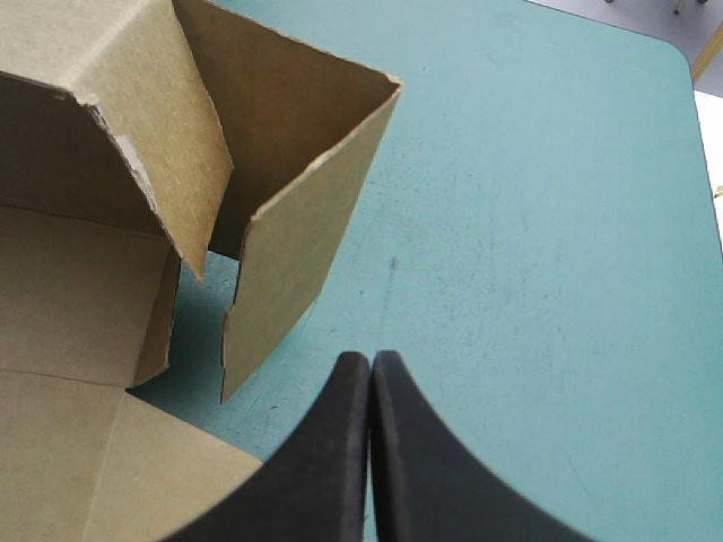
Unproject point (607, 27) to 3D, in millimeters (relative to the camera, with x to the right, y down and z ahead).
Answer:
(278, -245, 636)

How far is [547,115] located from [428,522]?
550 mm

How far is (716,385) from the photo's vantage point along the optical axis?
468 millimetres

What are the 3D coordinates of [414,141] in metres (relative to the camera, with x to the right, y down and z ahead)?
(0.049, -0.094, 0.508)

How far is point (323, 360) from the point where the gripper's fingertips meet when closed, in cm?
28.8

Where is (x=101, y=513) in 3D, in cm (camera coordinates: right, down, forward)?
(-14.4, 15.0, 31.3)

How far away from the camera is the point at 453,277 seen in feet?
1.500

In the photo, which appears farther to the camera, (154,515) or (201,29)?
(154,515)

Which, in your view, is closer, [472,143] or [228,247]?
[228,247]

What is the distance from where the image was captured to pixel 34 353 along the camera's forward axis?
1.104ft

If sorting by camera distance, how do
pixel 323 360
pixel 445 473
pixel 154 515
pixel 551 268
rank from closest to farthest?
pixel 445 473 < pixel 154 515 < pixel 323 360 < pixel 551 268

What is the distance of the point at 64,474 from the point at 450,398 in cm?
25.2

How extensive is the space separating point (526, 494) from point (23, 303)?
355 millimetres

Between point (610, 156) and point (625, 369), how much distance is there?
0.703 feet

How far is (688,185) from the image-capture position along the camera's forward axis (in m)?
0.559

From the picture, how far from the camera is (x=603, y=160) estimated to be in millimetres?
548

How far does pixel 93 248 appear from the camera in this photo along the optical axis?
0.363m

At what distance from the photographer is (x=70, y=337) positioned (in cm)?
34.3

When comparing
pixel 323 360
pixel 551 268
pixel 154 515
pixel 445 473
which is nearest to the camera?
pixel 445 473

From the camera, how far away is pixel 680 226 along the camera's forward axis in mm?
534

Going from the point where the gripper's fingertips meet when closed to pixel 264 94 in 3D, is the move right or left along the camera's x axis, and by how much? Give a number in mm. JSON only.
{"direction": "left", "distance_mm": 46}

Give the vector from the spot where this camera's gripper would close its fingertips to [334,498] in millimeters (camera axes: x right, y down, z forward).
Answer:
(-4, -1, -54)

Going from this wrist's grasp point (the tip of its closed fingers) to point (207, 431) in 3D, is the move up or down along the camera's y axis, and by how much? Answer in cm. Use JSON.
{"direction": "down", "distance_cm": 9.0}

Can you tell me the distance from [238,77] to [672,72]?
0.561 metres

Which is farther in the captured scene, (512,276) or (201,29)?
(512,276)

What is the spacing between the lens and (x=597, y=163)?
54.5 centimetres

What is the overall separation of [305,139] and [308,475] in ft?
0.739
